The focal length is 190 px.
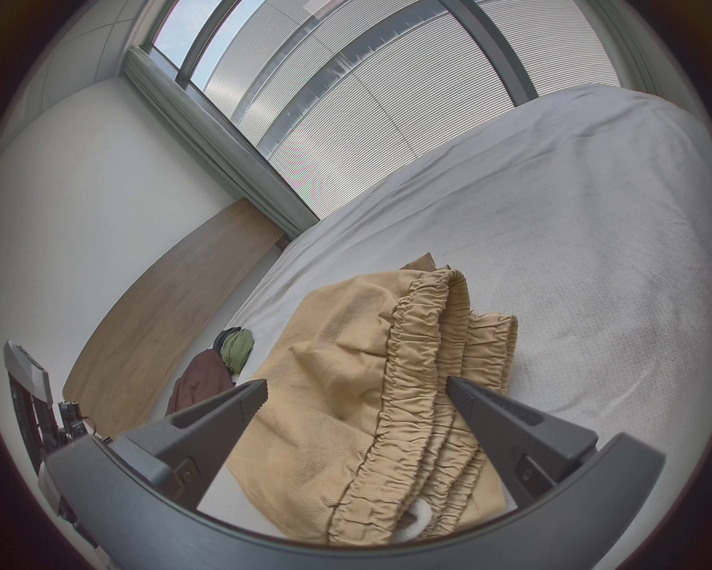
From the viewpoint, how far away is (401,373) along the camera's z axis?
0.087m

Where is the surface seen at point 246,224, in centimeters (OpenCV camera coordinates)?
(-69.2, -38.6, 110.1)

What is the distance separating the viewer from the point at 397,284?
0.442 feet

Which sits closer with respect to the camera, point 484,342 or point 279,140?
point 484,342

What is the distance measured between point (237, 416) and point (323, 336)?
3.25 inches

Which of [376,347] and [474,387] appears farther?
[376,347]

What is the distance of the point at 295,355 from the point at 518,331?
6.74 inches

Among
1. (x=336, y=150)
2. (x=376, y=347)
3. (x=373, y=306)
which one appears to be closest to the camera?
(x=376, y=347)

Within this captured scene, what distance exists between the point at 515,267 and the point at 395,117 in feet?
3.416

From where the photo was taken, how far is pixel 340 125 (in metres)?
0.842

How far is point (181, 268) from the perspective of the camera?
2.449 feet

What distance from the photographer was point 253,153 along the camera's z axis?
981 millimetres

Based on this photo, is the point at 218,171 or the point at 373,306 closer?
the point at 373,306

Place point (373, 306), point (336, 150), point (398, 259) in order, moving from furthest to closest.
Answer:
point (336, 150), point (398, 259), point (373, 306)

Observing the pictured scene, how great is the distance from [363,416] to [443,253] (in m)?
0.175

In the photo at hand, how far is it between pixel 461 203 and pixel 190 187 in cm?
148.8

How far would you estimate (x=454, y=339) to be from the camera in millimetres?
87

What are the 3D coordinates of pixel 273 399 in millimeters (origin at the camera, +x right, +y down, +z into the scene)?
(-66, 92, 134)

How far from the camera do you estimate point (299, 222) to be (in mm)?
1197

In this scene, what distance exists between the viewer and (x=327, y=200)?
3.816 feet

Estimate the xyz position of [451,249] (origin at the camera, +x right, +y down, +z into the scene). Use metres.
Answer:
(0.103, -0.038, 0.191)

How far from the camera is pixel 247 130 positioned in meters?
0.942

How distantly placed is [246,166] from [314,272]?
1015 mm
